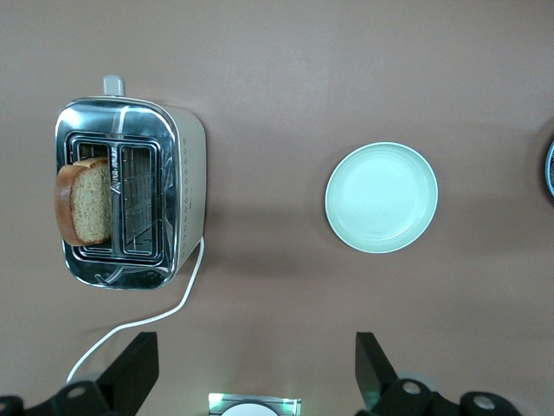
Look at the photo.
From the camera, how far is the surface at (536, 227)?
24.6 inches, roughly.
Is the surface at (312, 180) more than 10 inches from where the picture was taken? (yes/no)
yes
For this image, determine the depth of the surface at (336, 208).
I'd say 23.8 inches.
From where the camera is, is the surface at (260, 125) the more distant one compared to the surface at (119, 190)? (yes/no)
yes
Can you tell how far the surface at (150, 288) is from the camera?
Looks like 17.9 inches.
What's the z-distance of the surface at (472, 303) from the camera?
Maybe 26.0 inches.
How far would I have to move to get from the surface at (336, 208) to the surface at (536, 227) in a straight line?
roughly 15.1 inches
